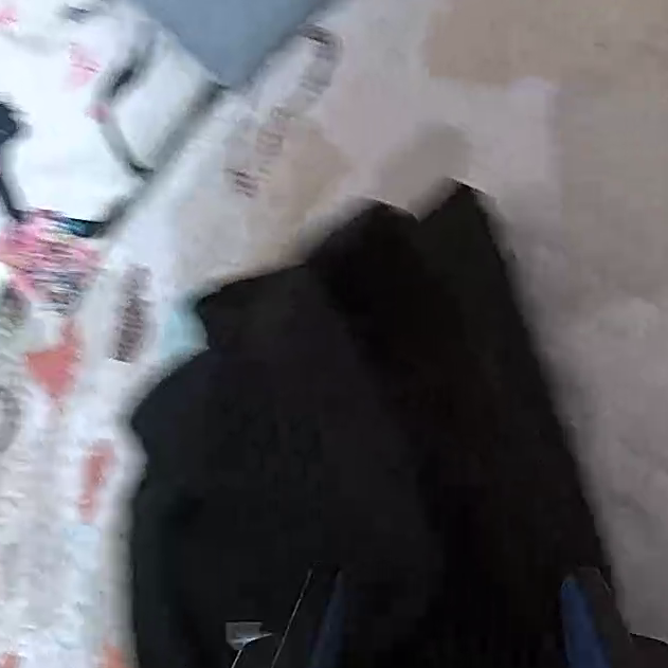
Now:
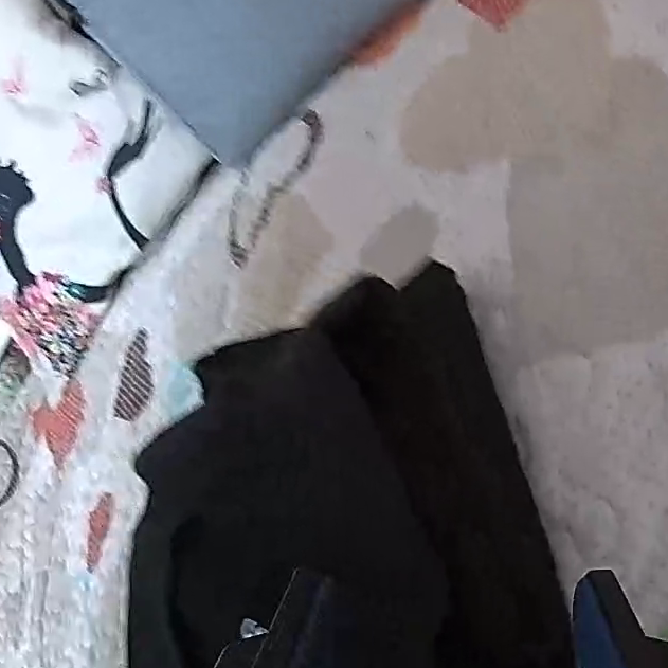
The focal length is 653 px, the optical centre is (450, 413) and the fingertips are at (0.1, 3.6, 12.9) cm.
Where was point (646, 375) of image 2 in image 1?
out of view
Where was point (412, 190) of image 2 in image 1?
[439, 109]
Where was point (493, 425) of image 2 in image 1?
[527, 378]
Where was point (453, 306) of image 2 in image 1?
[494, 239]
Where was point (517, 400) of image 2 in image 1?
[566, 350]
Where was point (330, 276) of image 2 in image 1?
[342, 204]
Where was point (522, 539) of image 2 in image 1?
[561, 514]
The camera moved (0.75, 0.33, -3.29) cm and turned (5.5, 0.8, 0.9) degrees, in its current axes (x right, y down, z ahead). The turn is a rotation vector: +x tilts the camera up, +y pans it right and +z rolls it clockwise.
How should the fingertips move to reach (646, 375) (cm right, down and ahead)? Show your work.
In image 1: out of view, so can't triangulate
Depth ≈ 17.5 cm
Right of the camera = (x - centre x) * depth / focal length = (646 - 450) * 17.5 / 653 = 5.3 cm
Down from the camera = (y - centre y) * depth / focal length = (375 - 413) * 17.5 / 653 = -1.0 cm
Offset = (right, down, depth) - fingertips = (5.3, -1.0, 17.5) - (0.1, 3.6, 12.9) = (5.2, -4.6, 4.6) cm
Between the fingers? no
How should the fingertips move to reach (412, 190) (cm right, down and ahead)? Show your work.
In image 1: (439, 109)
Lens distortion: too large to triangulate
Depth ≈ 27.8 cm
Right of the camera ≈ -1.7 cm
Down from the camera ≈ -9.9 cm
Offset = (right, down, depth) - fingertips = (-1.7, -9.9, 27.8) - (0.1, 3.6, 12.9) = (-1.8, -13.5, 14.9) cm
Between the fingers? no
